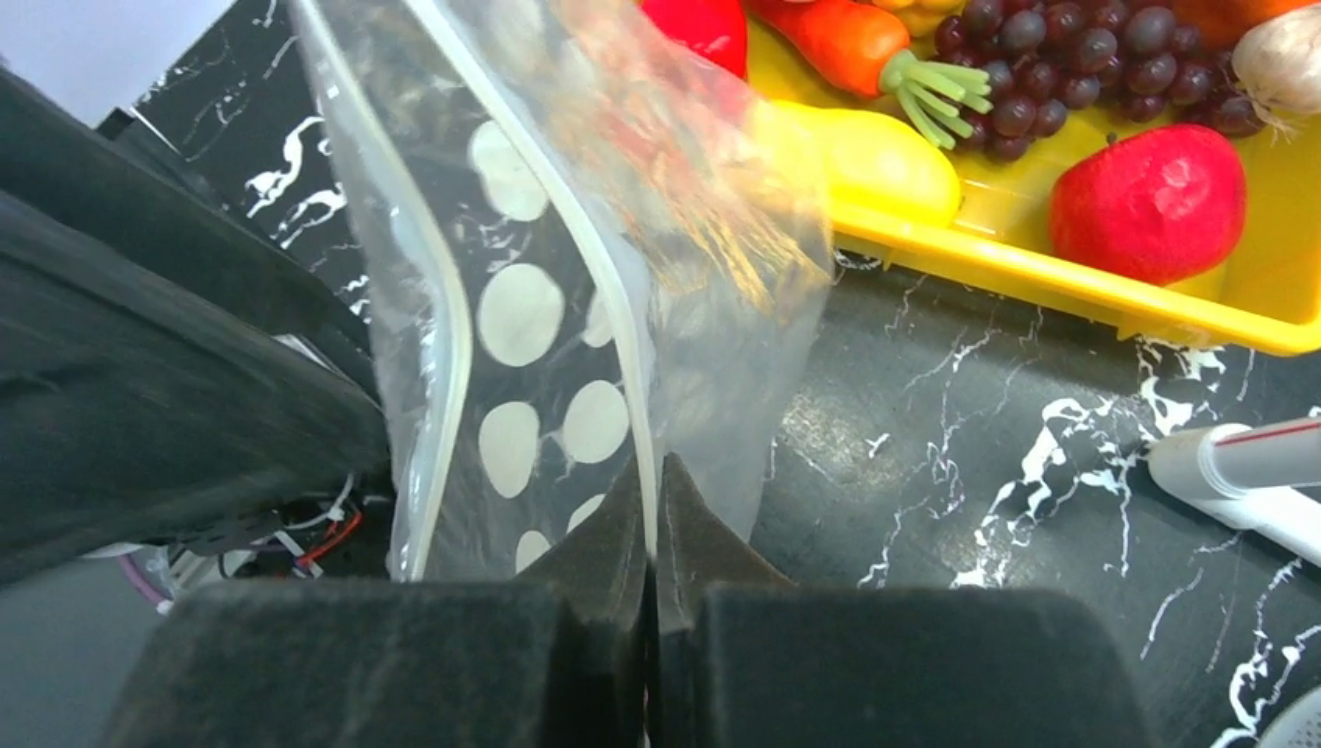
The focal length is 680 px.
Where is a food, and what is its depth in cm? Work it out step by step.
Position in the image: (1148, 203)
Edge pixels: (1126, 140), (1173, 281)
Size in pixels = √((1173 - 1126)² + (281 - 140)²) = 149 px
True size ≈ 6.7 cm
Distance = focal length · true size / size in pixels = 680 · 6.7 / 149 = 30.6 cm
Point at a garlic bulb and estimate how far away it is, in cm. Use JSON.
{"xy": [1278, 53], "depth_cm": 30.4}
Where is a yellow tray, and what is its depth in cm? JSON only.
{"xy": [1198, 320], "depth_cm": 29.4}
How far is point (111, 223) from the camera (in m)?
0.146
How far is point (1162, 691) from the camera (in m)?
0.323
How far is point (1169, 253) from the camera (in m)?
0.298
